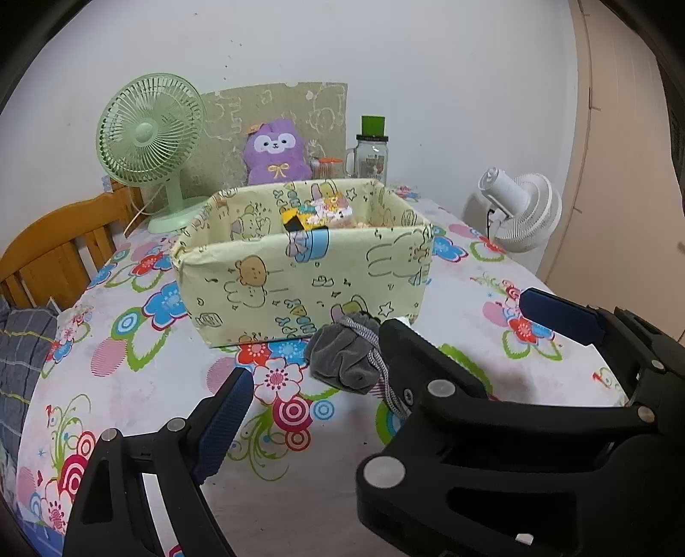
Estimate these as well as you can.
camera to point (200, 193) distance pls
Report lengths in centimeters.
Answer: approx. 56.2 centimeters
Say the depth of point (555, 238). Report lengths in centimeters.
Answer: approx. 92.7 centimeters
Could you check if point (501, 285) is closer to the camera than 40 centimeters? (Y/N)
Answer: Y
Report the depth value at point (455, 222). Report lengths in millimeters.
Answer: approx. 457 millimeters
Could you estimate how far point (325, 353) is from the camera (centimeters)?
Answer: approx. 17.6 centimeters
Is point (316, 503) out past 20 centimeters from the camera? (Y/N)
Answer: N
